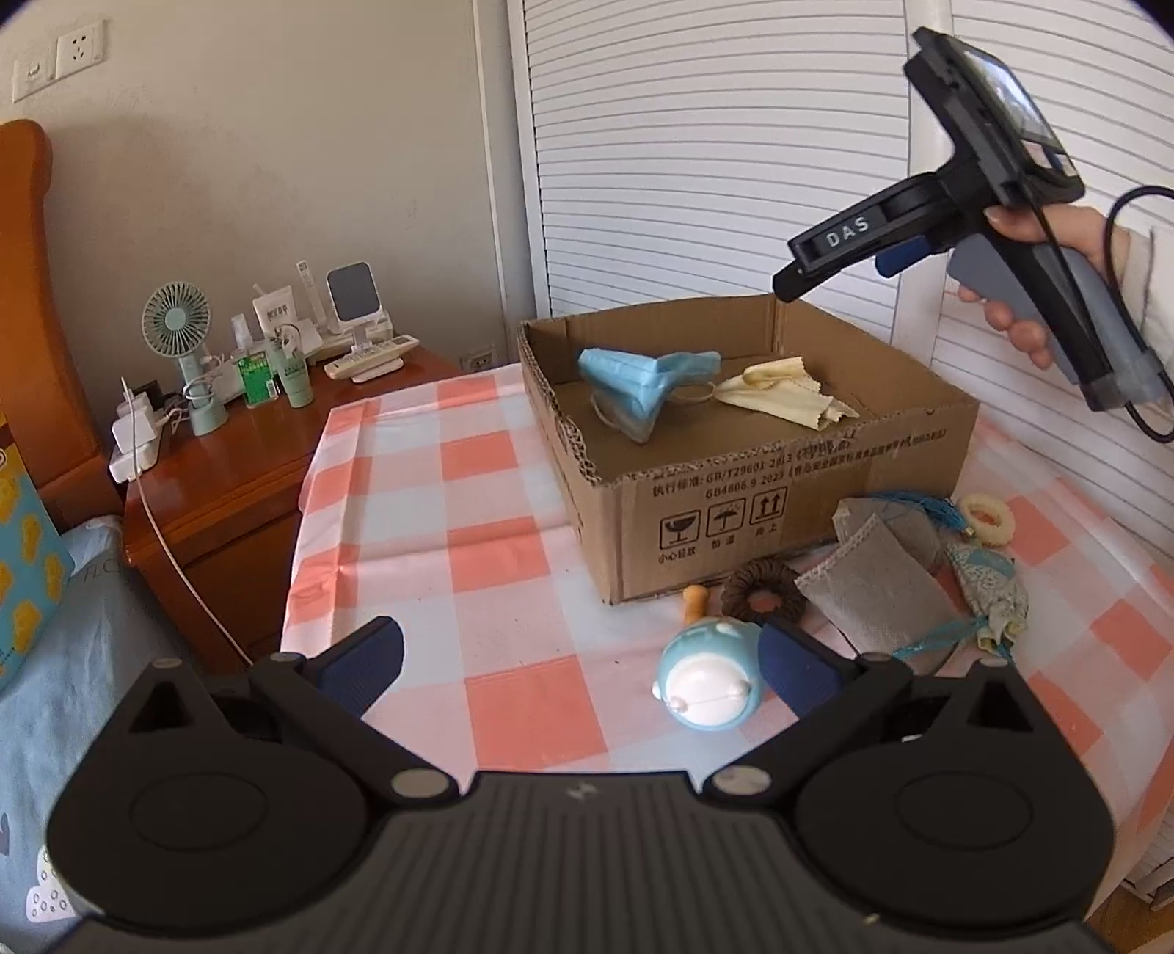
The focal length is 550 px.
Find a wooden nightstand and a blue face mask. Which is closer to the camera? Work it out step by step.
Wooden nightstand: pixel (221, 494), depth: about 48.7 cm
Blue face mask: pixel (629, 385), depth: about 34.1 cm
Depths: 34.1 < 48.7
Answer: blue face mask
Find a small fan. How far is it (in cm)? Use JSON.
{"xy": [177, 316], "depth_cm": 54.0}
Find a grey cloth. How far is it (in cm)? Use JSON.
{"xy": [870, 588], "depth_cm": 22.9}
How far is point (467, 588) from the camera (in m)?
0.29
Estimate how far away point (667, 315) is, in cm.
44.7
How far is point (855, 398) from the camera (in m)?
0.39
